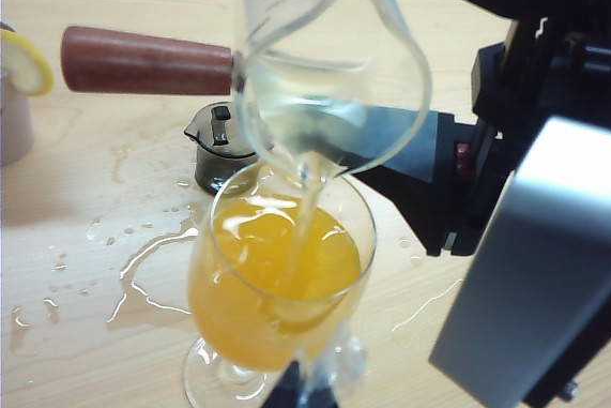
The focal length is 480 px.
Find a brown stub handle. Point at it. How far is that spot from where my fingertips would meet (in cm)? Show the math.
Where the fingertips would meet: at (303, 381), depth ≈ 9.5 cm
Brown stub handle: at (103, 61), depth ≈ 13.6 cm
Ahead = object depth - fingertip depth = 13.6 - 9.5 = 4.1 cm
Right of the fingertips ≈ -6.0 cm
Down from the fingertips ≈ -7.3 cm
Total distance = √(ahead² + right² + down²) = √(4.1² + (-6.0)² + (-7.3)²) = 10.3 cm
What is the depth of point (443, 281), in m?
0.430
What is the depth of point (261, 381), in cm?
33.8
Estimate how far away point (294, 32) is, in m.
0.136
